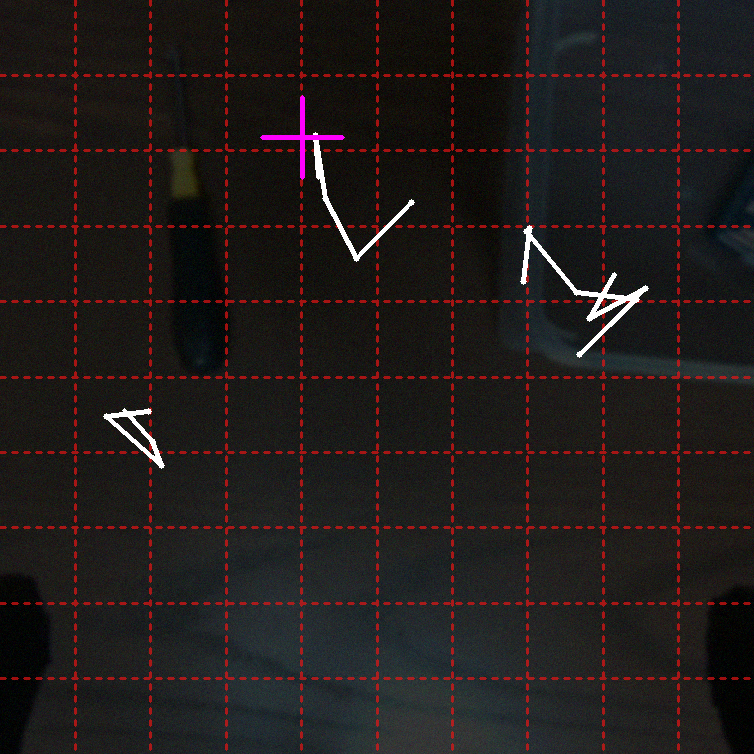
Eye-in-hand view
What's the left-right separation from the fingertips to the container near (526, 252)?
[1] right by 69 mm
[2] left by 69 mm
1
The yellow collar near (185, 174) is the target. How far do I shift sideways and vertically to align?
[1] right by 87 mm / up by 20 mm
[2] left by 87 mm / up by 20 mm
2
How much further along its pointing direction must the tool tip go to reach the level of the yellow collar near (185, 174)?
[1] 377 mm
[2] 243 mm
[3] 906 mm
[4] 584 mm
2
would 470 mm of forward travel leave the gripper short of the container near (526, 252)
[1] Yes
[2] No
2
